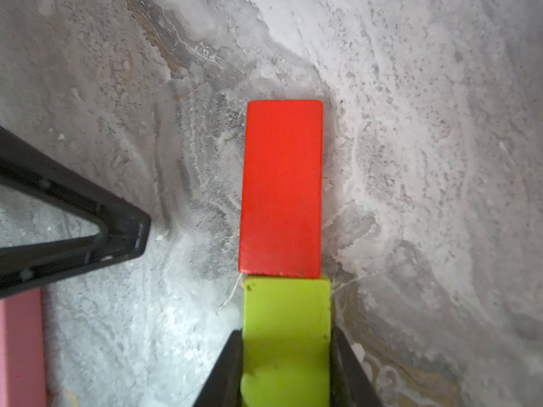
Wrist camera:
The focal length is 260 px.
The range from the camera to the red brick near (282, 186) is 9.3 cm.
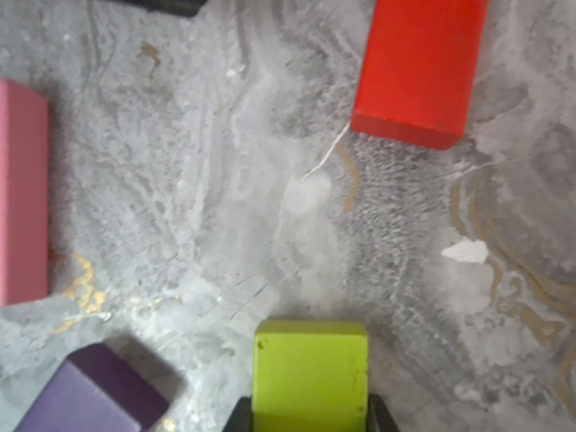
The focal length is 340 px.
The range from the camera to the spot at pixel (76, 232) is 11.1 cm.
